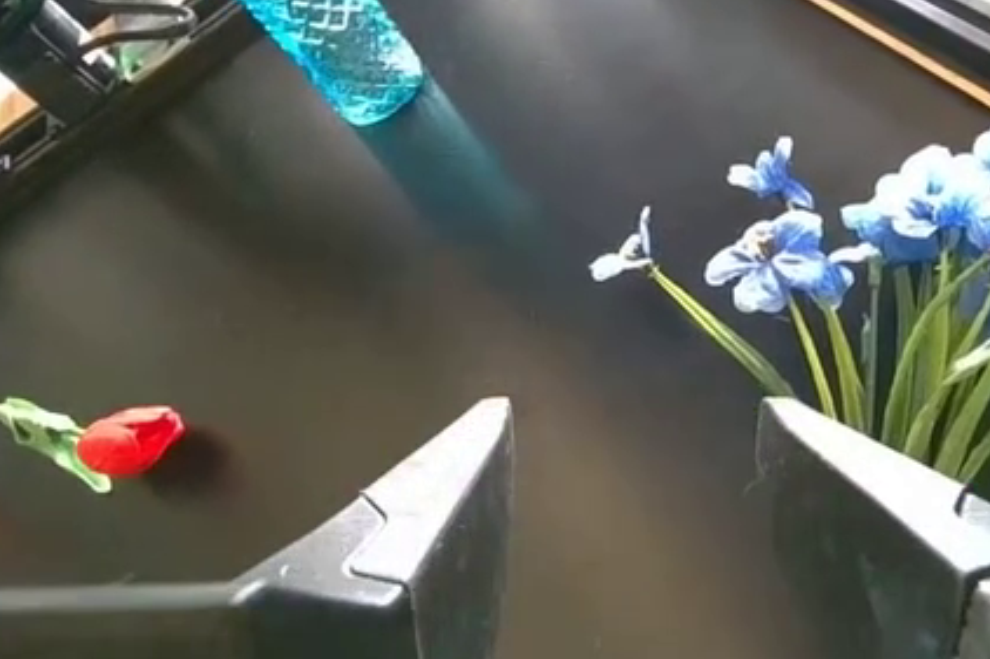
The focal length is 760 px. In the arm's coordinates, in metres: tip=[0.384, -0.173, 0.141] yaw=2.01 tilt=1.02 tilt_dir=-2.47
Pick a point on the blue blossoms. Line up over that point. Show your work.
Blue blossoms: at (941, 209)
Going straight down, the gripper lands at: (796, 633)
Offset right in the image ≈ 0.065 m
Offset up in the image ≈ 0.101 m
Image right, in the arm's axes = (cos(yaw), sin(yaw)) = (cos(2.01), sin(2.01)) = (-0.425, 0.905)
Image up, in the arm's axes = (-sin(yaw), cos(yaw)) = (-0.905, -0.425)
Move = offset right × image right + offset up × image up = 0.065 × (-0.425, 0.905) + 0.101 × (-0.905, -0.425) = (-0.119, 0.016) m
Target = tip + move = (0.384, -0.173) + (-0.119, 0.016) = (0.265, -0.157) m
Distance to move = √((-0.119)² + 0.016²) = 0.120 m
Lined up to begin with (within 0.02 m)? 0.120 ≥ 0.02, so no
